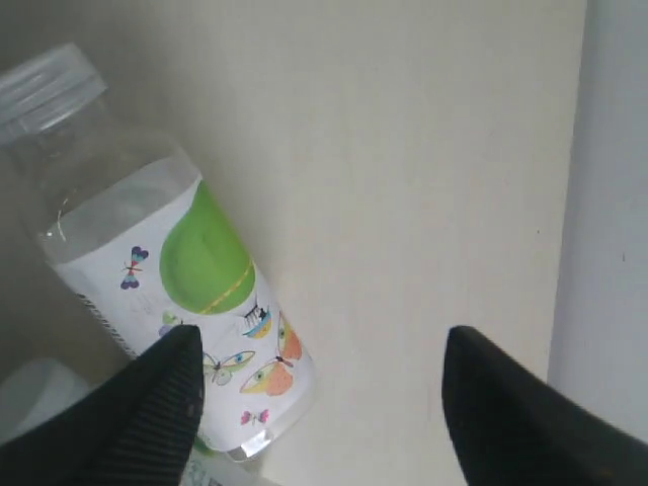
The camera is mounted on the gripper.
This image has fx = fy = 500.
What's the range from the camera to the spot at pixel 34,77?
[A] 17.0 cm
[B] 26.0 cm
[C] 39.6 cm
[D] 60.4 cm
A
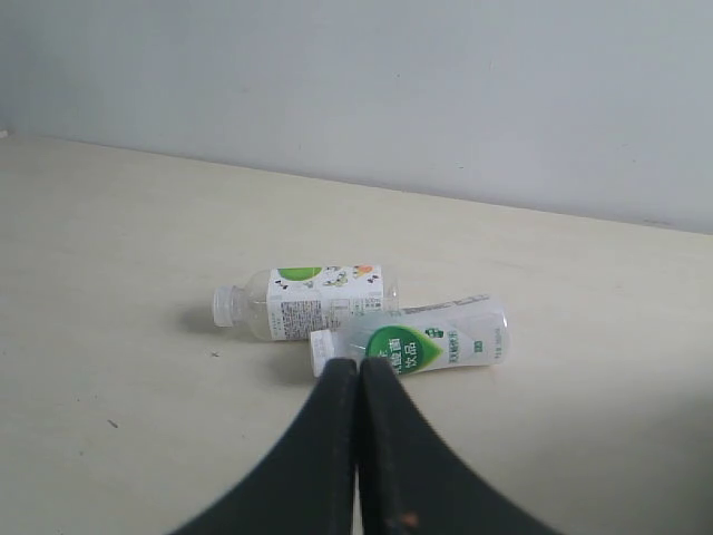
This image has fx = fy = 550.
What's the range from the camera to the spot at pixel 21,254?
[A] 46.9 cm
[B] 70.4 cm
B
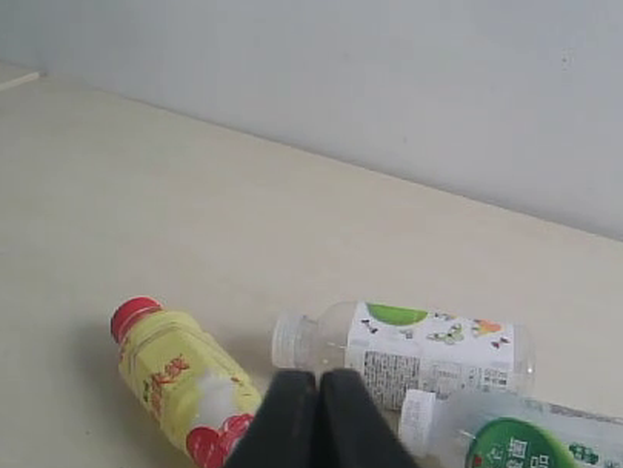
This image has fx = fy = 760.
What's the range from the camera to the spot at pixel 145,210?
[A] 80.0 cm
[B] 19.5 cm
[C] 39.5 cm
A
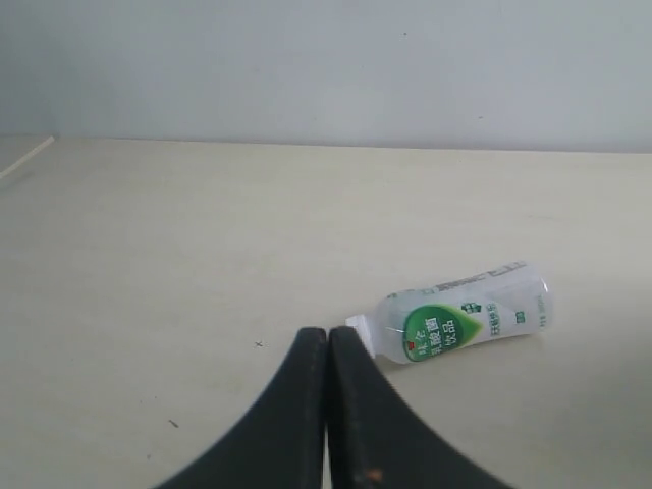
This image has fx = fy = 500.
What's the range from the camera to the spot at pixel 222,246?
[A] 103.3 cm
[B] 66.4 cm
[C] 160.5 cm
B
